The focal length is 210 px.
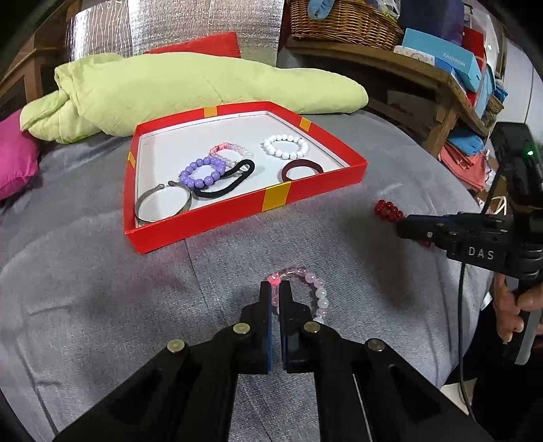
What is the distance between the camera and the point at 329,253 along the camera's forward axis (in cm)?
16.9

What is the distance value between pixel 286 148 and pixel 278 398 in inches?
11.11

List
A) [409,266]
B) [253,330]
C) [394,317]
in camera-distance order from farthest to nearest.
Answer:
[409,266] → [394,317] → [253,330]

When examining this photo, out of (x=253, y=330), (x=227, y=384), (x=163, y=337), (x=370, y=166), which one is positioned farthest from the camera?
(x=370, y=166)

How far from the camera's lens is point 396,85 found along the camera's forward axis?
62.5 cm

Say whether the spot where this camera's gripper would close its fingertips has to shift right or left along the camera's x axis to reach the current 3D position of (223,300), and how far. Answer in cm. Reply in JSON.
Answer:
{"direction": "left", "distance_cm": 3.3}

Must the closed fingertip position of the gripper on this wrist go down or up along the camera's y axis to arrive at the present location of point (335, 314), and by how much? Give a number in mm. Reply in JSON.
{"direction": "down", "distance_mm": 23}

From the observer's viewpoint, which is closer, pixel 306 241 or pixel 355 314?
pixel 355 314

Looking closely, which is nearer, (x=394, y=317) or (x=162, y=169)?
(x=394, y=317)

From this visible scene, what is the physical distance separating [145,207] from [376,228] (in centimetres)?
23.9

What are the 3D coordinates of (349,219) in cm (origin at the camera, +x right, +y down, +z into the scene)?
(7.8, -1.3, 19.8)

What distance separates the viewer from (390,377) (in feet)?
0.154

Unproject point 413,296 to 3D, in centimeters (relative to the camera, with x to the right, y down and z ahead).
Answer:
(12.6, 5.6, 14.7)

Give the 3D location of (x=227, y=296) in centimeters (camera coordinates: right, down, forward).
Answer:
(-3.1, 4.4, 13.9)

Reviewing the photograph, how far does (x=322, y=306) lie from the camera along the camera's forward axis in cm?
13.8

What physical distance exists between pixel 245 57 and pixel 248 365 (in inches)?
42.34

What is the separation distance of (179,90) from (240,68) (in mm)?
134

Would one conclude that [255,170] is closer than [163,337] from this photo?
No

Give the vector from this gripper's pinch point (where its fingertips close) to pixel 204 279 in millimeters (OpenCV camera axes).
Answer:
(-49, -1, 15)

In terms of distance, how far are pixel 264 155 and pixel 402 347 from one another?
258 millimetres

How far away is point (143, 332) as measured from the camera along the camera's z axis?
0.112 meters

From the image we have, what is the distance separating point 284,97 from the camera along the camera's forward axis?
0.375 meters

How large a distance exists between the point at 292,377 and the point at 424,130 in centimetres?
87.3

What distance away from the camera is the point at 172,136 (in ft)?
0.956

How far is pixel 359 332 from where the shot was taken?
127 mm

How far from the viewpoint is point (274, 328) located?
129 millimetres

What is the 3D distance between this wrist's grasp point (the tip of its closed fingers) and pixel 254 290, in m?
0.019
